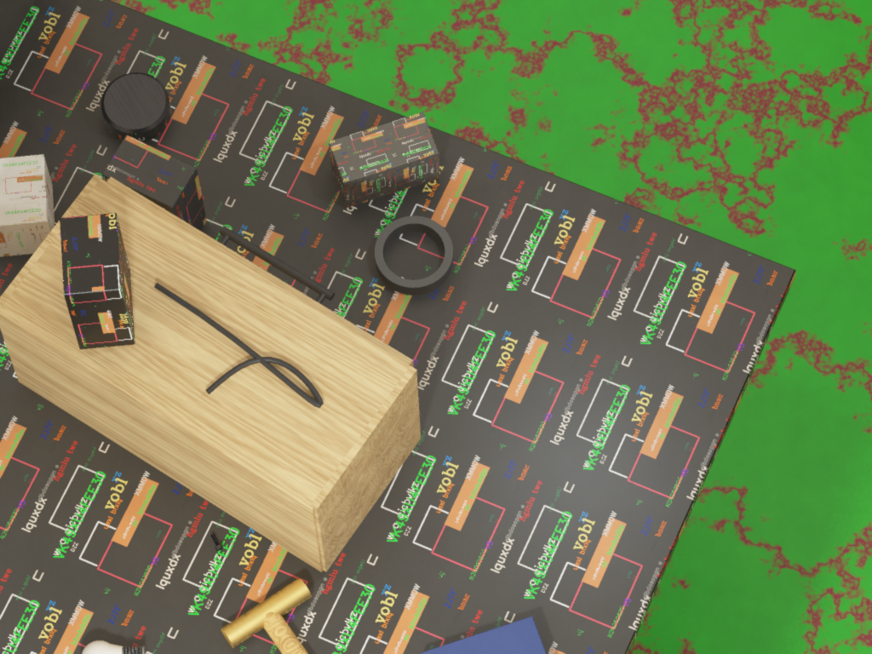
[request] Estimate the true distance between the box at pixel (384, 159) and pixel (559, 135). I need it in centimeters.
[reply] 91
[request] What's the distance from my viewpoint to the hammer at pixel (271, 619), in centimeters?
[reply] 410
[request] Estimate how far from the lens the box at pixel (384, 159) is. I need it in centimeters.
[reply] 427
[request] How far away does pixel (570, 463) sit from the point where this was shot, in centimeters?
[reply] 419
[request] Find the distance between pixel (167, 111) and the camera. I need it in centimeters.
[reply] 435
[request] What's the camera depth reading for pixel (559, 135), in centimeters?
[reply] 515
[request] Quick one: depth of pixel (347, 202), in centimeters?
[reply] 431
